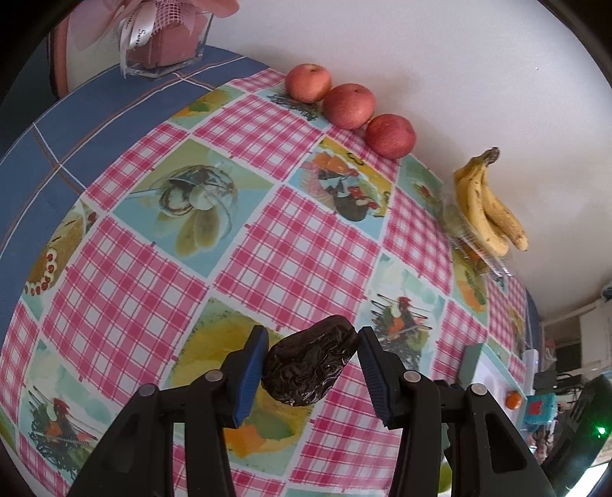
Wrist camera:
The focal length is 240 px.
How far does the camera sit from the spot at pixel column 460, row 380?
About 8.9in
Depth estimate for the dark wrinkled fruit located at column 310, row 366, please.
About 3.7in
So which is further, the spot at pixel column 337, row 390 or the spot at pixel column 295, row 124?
The spot at pixel column 295, row 124
